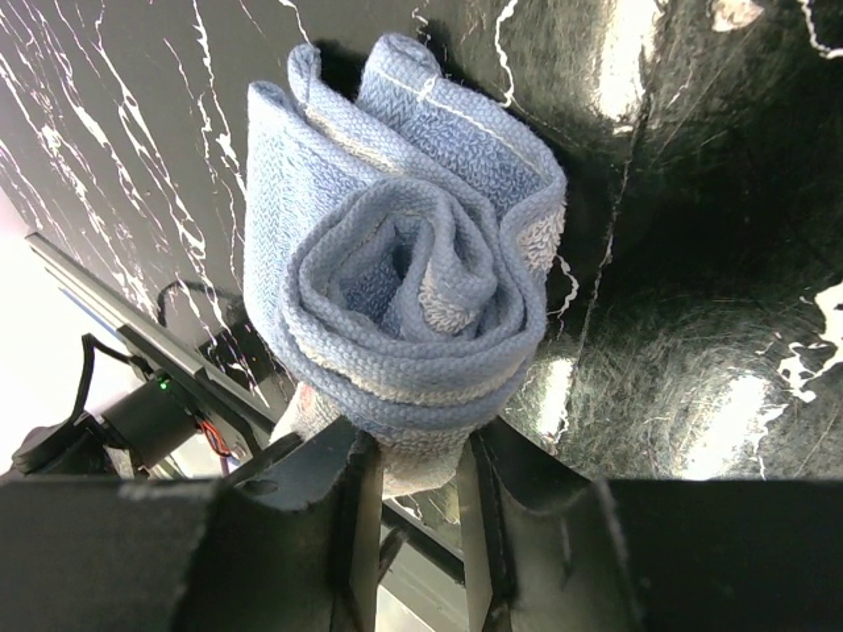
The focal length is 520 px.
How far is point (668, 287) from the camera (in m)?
0.108
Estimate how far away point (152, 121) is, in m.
0.215
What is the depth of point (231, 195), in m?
0.208
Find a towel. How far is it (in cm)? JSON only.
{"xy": [405, 207], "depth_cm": 10.5}
